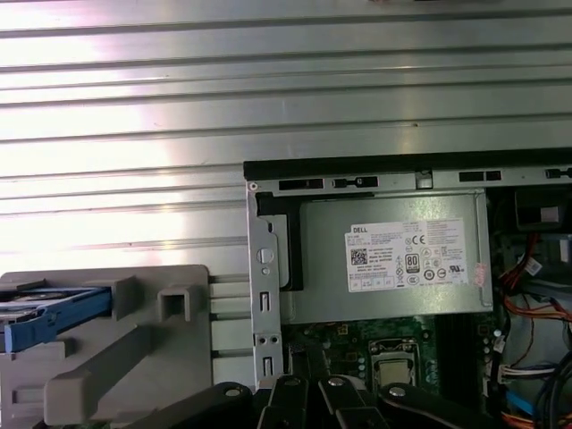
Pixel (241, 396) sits 100 mm from the camera.
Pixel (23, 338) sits 217 mm from the camera.
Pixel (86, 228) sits 377 mm from the camera.
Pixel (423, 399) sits 101 mm from the camera.
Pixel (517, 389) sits 341 mm from the camera.
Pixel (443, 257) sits 224 mm from the camera.
